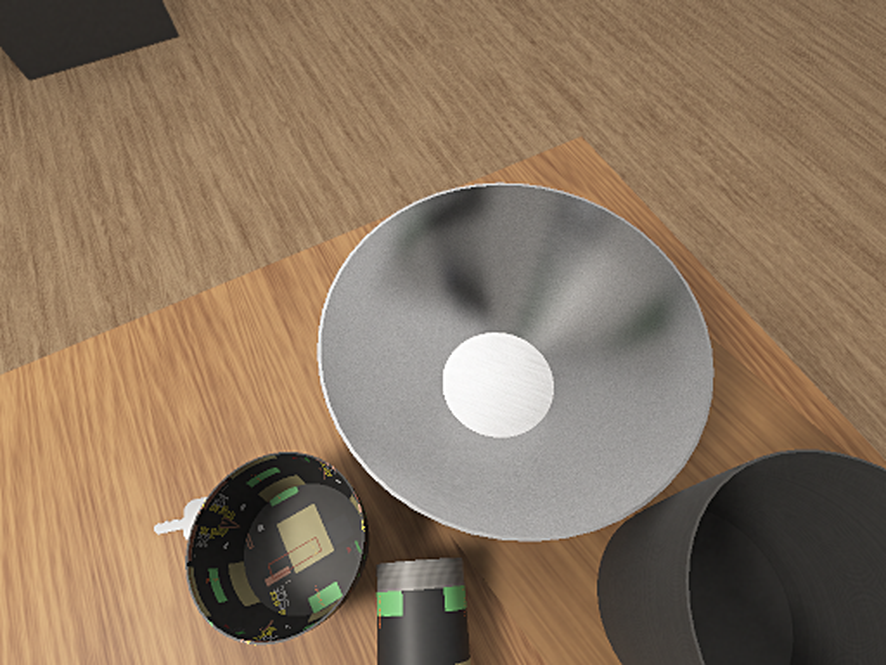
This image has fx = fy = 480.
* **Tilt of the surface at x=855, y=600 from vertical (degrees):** 3
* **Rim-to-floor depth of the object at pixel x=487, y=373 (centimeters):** 9.3
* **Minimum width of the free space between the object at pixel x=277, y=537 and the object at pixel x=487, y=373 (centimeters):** 2.2
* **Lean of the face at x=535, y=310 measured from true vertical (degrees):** 44
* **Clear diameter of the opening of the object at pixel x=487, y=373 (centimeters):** 23.9
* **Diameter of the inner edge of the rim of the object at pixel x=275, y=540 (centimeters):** 9.7
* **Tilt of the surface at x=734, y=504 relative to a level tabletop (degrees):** 87
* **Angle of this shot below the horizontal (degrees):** 63
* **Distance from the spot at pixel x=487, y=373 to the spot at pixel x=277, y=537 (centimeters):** 19.2
